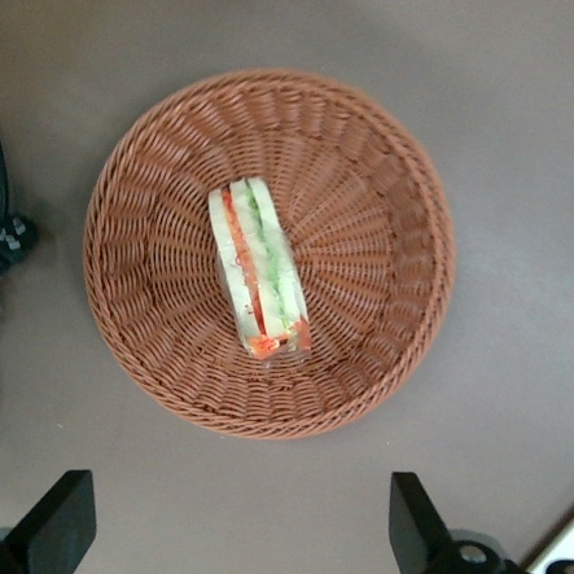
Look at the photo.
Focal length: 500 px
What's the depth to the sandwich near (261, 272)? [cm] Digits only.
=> 35.4
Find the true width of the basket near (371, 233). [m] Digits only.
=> 0.292
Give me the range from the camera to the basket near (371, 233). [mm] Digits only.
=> 432
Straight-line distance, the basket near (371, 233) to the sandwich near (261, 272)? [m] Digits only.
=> 0.126
